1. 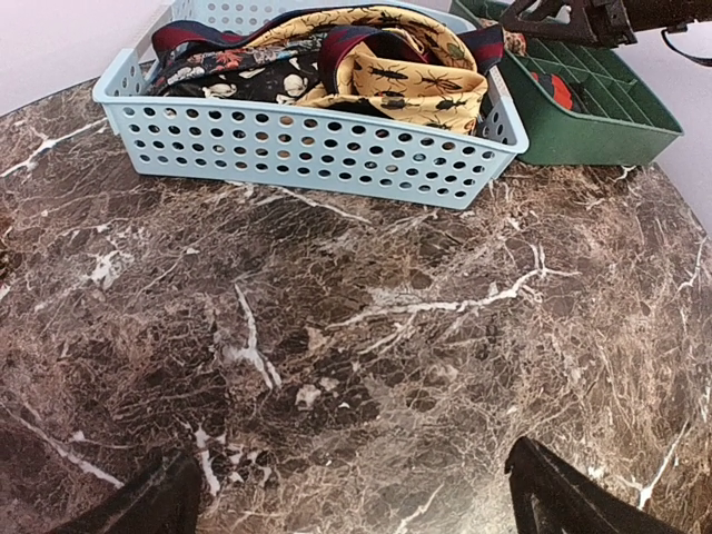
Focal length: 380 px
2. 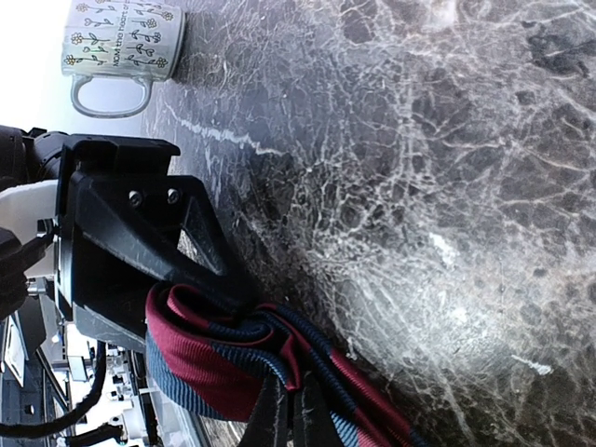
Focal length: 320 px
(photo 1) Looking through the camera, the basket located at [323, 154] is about 24.5 cm away.
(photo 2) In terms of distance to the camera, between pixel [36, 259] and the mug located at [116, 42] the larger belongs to the mug located at [116, 42].
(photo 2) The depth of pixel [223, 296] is 10.6 cm.
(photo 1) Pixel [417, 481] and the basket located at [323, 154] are 21.5 cm apart.
